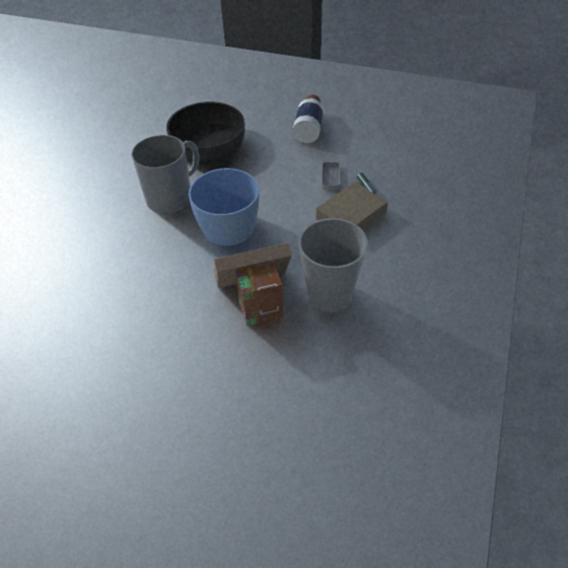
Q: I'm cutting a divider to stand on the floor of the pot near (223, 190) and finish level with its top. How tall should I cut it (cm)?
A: 7.3 centimetres
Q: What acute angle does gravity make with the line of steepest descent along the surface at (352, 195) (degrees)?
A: 90 deg
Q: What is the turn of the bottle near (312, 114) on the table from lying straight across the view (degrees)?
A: 81 deg
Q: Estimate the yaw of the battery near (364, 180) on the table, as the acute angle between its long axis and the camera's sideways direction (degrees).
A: 68 deg
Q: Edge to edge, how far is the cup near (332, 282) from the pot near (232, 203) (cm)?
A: 11.8 centimetres
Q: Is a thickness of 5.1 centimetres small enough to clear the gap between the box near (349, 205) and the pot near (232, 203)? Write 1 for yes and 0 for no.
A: 1
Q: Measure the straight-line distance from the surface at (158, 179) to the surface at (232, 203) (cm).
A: 12.7 centimetres
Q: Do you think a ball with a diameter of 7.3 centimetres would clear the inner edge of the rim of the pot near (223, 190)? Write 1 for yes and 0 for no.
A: 1
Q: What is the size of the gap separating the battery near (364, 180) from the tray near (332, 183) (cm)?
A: 2.8 centimetres
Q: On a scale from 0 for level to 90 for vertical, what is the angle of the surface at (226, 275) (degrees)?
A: 64 deg
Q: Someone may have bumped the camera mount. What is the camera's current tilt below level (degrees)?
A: 50 deg
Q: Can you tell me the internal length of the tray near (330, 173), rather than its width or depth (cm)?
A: 6.1 centimetres
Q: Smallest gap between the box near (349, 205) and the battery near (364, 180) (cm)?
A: 0.9 centimetres
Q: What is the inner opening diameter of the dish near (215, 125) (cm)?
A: 13.4 centimetres
